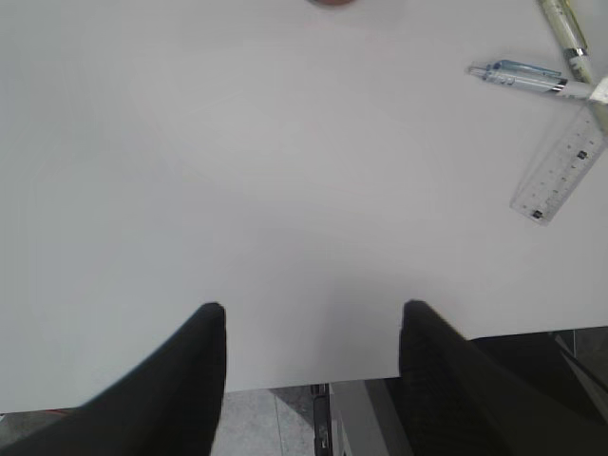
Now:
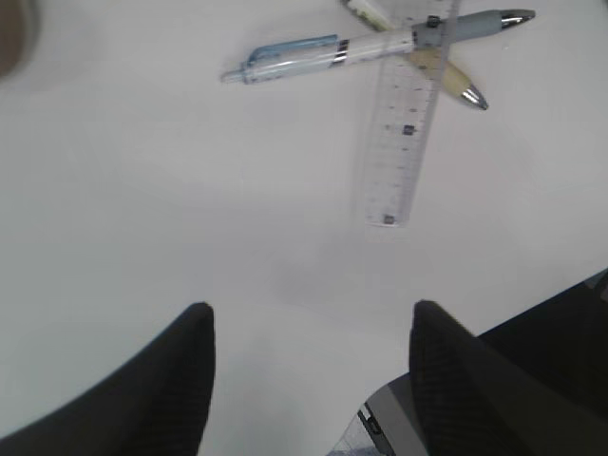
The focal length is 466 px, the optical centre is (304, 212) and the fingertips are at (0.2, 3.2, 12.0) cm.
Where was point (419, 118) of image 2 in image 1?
[593, 150]
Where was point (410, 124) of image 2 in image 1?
[585, 151]
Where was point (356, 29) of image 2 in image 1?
[568, 77]
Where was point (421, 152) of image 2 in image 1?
[583, 174]
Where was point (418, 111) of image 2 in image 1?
[594, 144]
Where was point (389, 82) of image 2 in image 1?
[584, 117]
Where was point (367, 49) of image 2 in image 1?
[576, 91]
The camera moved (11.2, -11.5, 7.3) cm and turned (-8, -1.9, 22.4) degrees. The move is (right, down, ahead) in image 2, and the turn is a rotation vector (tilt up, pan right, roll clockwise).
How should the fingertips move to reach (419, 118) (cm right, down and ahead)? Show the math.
In image 1: (593, 150)
Lens distortion: small
Corrected for the turn = (593, 150) rotated by (8, 1.9, -22.4) degrees = (567, -36)
Disparity in y = -36 − 118 = -154 px
Pixels from centre = -36 − 212 = -248 px
Depth = (focal length × move down − pixels from centre × move ahead) / disparity = (466 × (-11.5) − (-248) × 7.3) / (-154) = (-5359 − (-1810.4)) / (-154) = -3548.6 / (-154) = 23.0 cm
Right of the camera = (x − centre x) × depth / focal length = (419 − 304) × 23.0 / 466 = 5.7 cm
Down from the camera = (y − centre y) × depth / focal length = (118 − 212) × 23.0 / 466 = -4.6 cm
Offset = (right, down, depth) − fingertips = (5.7, -4.6, 23.0) − (0.2, 3.2, 12.0) = (5.5, -7.8, 11.0) cm
Between the fingers? no
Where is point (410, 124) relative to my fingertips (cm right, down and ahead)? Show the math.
In image 1: (585, 151)
Lens distortion: small
Corrected for the turn = (585, 151) rotated by (8, 1.9, -22.4) degrees = (559, -31)
Disparity in y = -31 − 124 = -155 px
Pixels from centre = -31 − 212 = -243 px
Depth = (focal length × move down − pixels from centre × move ahead) / disparity = (466 × (-11.5) − (-243) × 7.3) / (-155) = (-5359 − (-1773.9)) / (-155) = -3585.1 / (-155) = 23.1 cm
Right of the camera = (x − centre x) × depth / focal length = (410 − 304) × 23.1 / 466 = 5.3 cm
Down from the camera = (y − centre y) × depth / focal length = (124 − 212) × 23.1 / 466 = -4.4 cm
Offset = (right, down, depth) − fingertips = (5.3, -4.4, 23.1) − (0.2, 3.2, 12.0) = (5.1, -7.6, 11.1) cm
Between the fingers? no
